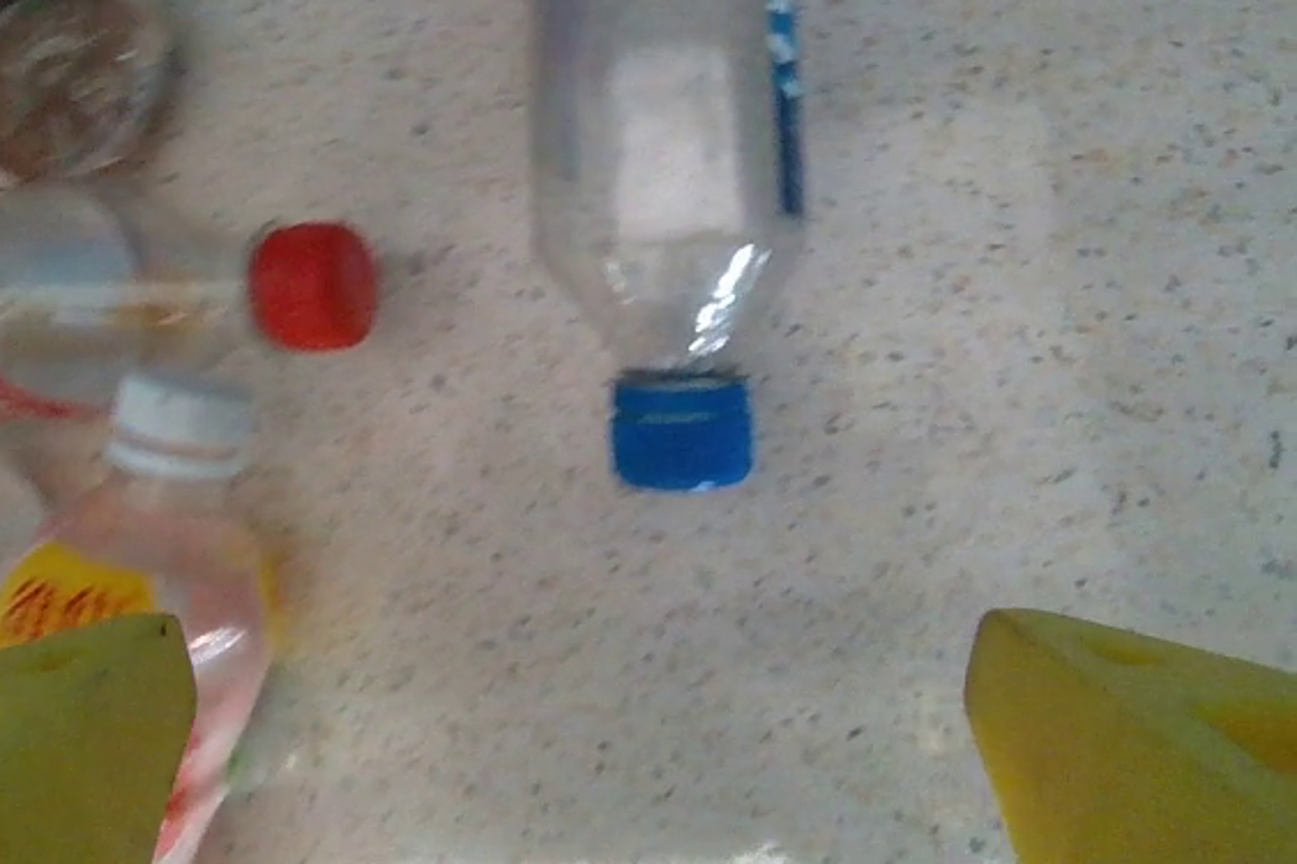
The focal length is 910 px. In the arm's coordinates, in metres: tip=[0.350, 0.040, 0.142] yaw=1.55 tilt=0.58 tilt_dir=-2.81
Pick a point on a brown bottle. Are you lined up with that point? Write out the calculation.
Brown bottle: pixel (8, 12)
Spot straight below the gripper: (692, 507)
Error right in the picture ≈ -0.144 m
Error up in the picture ≈ 0.114 m
Picture right, in the arm's axes = (cos(yaw), sin(yaw)) = (cos(1.55), sin(1.55)) = (0.021, 1.000)
Picture up, in the arm's axes = (-sin(yaw), cos(yaw)) = (-1.000, 0.021)
Move = error right × picture right + error up × picture up = -0.144 × (0.021, 1.000) + 0.114 × (-1.000, 0.021) = (-0.117, -0.142) m
New position = tip + move = (0.350, 0.040) + (-0.117, -0.142) = (0.233, -0.102) m
Length of the move = √((-0.117)² + (-0.142)²) = 0.184 m
Lined up (within 0.02 m)? 0.184 ≥ 0.02, so no
